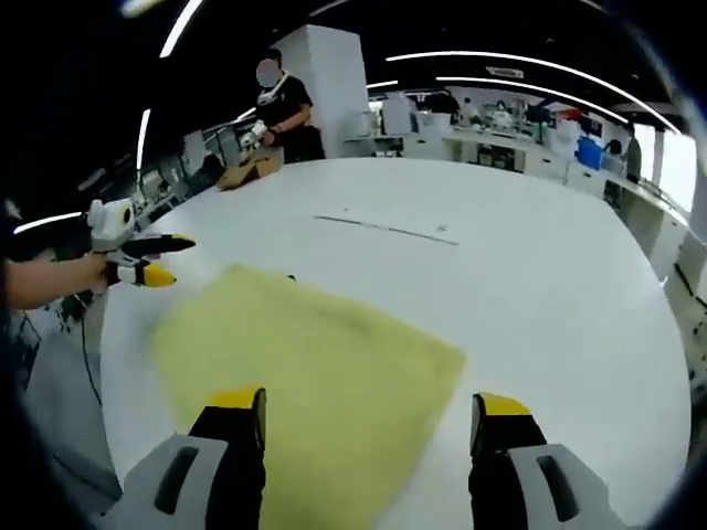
Which has the lower depth value, the person located at x=287, y=110 or the spot at x=326, y=145?
Answer: The person located at x=287, y=110
I'd like the distance from the camera to the spot at x=466, y=465. Roughly is fine. Spell it out.
Answer: Eleven centimetres
Distance of the spot at x=505, y=369 from the lens? Roughly is fine. Spell it out.
Answer: Sixteen centimetres
